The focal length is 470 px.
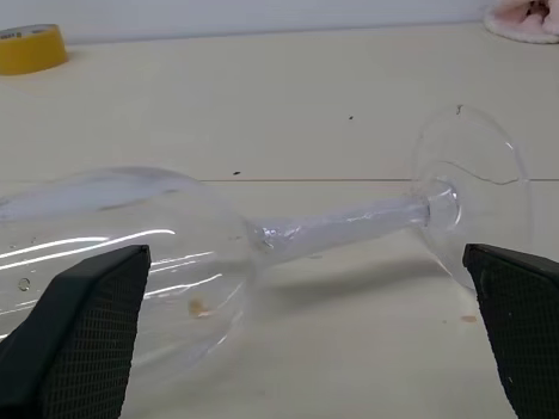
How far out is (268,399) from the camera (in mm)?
135

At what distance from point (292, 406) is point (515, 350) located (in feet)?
0.23

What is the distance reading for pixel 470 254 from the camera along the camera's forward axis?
103 millimetres

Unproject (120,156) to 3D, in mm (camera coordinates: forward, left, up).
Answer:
(295, 101, 33)

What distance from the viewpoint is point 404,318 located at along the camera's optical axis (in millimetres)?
161

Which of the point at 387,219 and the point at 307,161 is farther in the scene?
the point at 307,161

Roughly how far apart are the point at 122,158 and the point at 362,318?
0.641 ft

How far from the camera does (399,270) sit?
0.587 ft

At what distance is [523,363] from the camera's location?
8.1 centimetres

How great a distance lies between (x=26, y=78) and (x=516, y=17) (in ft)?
1.70

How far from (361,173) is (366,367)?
0.13 metres

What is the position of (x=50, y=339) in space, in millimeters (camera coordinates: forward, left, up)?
(61, 31, -17)

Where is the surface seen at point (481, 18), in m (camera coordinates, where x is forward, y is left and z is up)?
(0.534, -0.225, 0.213)

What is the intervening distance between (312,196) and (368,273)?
6.5cm

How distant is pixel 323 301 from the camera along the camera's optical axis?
0.17 meters

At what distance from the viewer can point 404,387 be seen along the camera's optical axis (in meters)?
0.14

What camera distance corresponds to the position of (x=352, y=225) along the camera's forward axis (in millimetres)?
185

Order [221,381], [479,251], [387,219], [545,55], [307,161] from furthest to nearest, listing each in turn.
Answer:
[545,55], [307,161], [387,219], [221,381], [479,251]

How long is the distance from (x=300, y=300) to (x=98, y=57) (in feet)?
1.57

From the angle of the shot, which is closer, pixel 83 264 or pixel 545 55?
pixel 83 264

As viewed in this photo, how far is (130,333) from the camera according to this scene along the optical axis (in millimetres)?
87

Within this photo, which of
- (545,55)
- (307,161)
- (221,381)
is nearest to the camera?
(221,381)

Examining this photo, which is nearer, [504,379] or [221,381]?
[504,379]
